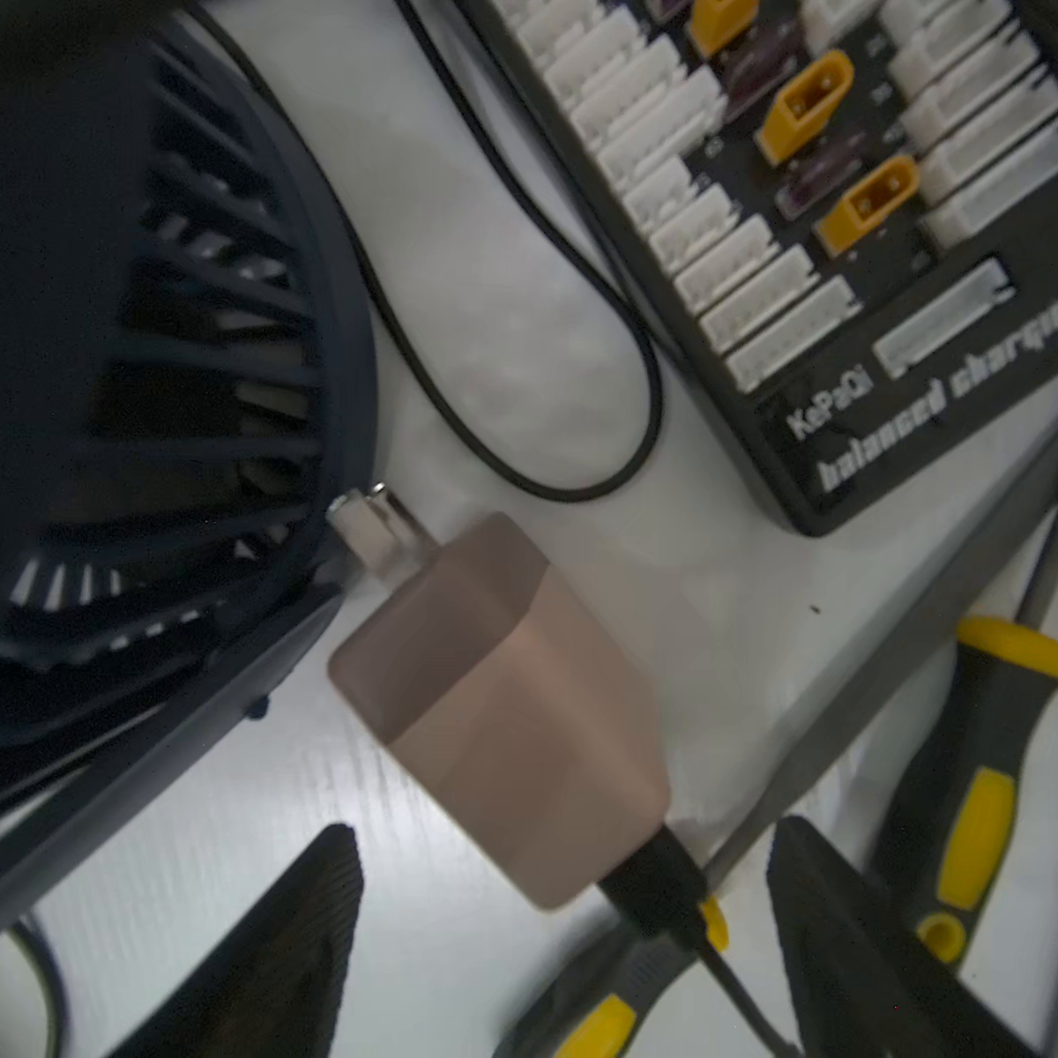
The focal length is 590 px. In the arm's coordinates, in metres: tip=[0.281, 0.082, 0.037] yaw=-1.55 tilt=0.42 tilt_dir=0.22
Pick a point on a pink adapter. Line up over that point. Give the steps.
Pink adapter: pixel (511, 706)
Spot straight below the gripper: (564, 857)
Offset right in the picture ≈ -0.005 m
Offset up in the picture ≈ 0.027 m
Picture right, in the arm's axes = (cos(yaw), sin(yaw)) = (cos(-1.55), sin(-1.55)) = (0.021, -1.000)
Picture up, in the arm's axes = (-sin(yaw), cos(yaw)) = (1.000, 0.021)
Move = offset right × picture right + offset up × picture up = -0.005 × (0.021, -1.000) + 0.027 × (1.000, 0.021) = (0.027, 0.006) m
Goal = tip + move = (0.281, 0.082) + (0.027, 0.006) = (0.308, 0.088) m
Length of the move = √(0.027² + 0.006²) = 0.028 m
Lined up before the move (within 0.02 m)? 0.028 ≥ 0.02, so no
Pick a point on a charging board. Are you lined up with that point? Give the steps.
Charging board: pixel (868, 227)
Spot straight below the gripper: (564, 857)
Offset right in the picture ≈ 0.046 m
Offset up in the picture ≈ 0.093 m
Picture right, in the arm's axes = (cos(yaw), sin(yaw)) = (cos(-1.55), sin(-1.55)) = (0.021, -1.000)
Picture up, in the arm's axes = (-sin(yaw), cos(yaw)) = (1.000, 0.021)
Move = offset right × picture right + offset up × picture up = 0.046 × (0.021, -1.000) + 0.093 × (1.000, 0.021) = (0.094, -0.044) m
Goal = tip + move = (0.281, 0.082) + (0.094, -0.044) = (0.375, 0.038) m
Length of the move = √(0.094² + (-0.044)²) = 0.104 m
Lined up (within 0.02 m)? 0.104 ≥ 0.02, so no
